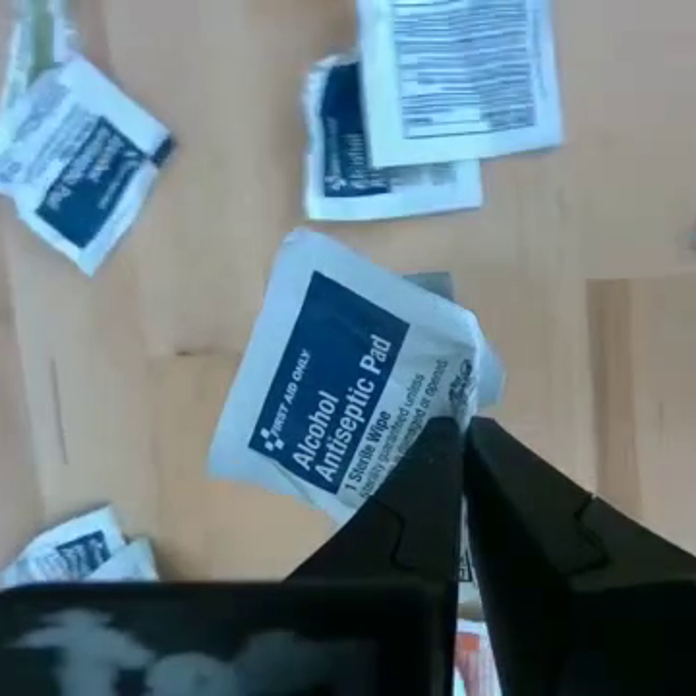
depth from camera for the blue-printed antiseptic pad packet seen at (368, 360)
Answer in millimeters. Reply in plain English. Measured from the camera, the blue-printed antiseptic pad packet seen at (368, 360) is 117 millimeters away.
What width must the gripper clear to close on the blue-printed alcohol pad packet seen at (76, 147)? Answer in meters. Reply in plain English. To grasp the blue-printed alcohol pad packet seen at (76, 147), the gripper must open about 0.051 meters.
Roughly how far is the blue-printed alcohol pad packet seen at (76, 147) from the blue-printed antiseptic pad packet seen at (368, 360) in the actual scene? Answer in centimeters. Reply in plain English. The vector from the blue-printed alcohol pad packet seen at (76, 147) to the blue-printed antiseptic pad packet seen at (368, 360) has a length of 13.8 centimeters.
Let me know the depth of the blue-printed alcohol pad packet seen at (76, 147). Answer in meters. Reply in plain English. In camera coordinates, the blue-printed alcohol pad packet seen at (76, 147) has a depth of 0.193 meters.
